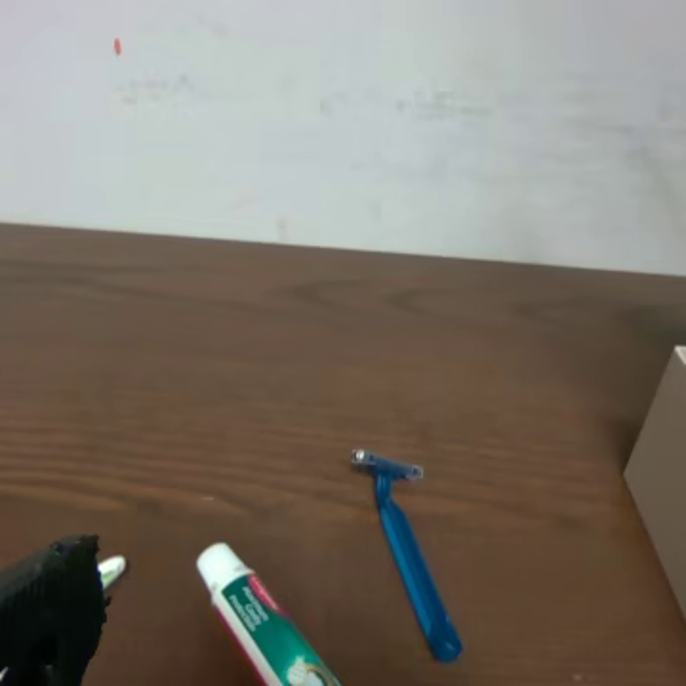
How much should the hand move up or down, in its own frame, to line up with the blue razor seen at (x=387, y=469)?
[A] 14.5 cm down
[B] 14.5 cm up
[A] 14.5 cm down
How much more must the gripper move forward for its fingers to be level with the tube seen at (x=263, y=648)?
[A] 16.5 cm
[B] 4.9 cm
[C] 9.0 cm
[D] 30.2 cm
[C] 9.0 cm
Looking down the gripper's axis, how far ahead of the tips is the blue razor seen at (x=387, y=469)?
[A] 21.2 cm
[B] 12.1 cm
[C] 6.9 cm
[A] 21.2 cm
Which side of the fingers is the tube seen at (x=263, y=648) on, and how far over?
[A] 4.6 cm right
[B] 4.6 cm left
[B] 4.6 cm left
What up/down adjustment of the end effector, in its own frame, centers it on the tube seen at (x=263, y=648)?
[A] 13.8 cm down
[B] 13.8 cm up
[A] 13.8 cm down
